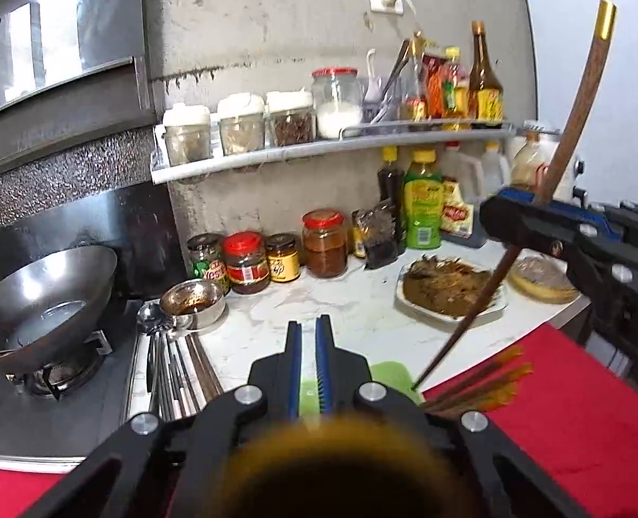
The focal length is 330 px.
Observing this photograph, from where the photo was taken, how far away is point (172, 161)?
0.489 meters

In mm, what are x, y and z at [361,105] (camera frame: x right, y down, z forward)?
(84, -291, 571)

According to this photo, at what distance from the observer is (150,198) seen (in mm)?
587

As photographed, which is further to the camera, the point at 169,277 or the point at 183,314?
the point at 169,277

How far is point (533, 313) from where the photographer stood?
512 mm

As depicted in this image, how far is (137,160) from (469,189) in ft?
2.442

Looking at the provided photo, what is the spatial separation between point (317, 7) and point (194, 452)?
741 millimetres

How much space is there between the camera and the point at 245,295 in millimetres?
669

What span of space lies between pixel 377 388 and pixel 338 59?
2.273 feet

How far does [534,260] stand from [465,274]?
0.169 m

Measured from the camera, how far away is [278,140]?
544 millimetres

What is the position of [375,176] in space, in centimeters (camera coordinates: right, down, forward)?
(13.3, -19.1, 74.1)

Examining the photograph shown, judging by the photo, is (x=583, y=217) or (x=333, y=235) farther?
(x=333, y=235)

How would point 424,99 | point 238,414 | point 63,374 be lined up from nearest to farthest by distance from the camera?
point 238,414, point 63,374, point 424,99

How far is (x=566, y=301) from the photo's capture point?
0.514 metres

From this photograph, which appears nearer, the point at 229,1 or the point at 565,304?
the point at 229,1

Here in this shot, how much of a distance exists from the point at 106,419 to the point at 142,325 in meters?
0.230

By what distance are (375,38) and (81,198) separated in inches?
28.24

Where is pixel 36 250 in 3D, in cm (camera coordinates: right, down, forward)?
(-61.9, -1.5, 52.3)

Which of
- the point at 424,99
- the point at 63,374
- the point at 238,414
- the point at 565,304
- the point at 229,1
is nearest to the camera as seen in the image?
the point at 238,414

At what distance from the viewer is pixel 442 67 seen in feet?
2.001

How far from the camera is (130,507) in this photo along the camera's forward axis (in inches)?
1.60

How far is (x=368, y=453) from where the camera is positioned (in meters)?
0.063
